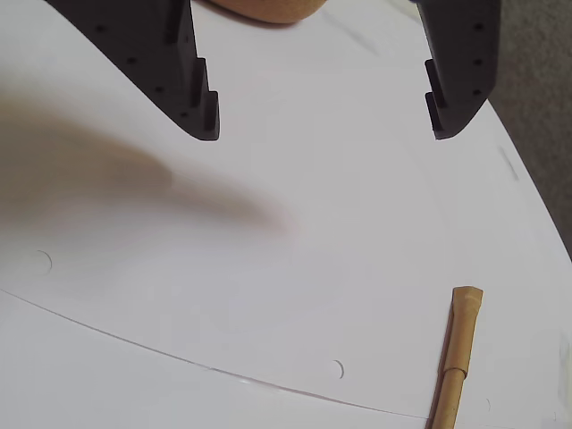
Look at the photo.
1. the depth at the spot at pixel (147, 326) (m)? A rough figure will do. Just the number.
0.11
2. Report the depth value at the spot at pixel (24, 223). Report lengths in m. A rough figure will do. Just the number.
0.10
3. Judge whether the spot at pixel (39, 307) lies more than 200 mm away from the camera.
No.
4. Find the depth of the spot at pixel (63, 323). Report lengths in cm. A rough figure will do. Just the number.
10
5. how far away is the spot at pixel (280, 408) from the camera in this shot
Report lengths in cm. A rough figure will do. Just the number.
11
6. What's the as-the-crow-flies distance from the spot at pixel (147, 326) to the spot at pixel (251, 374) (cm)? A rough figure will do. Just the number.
6
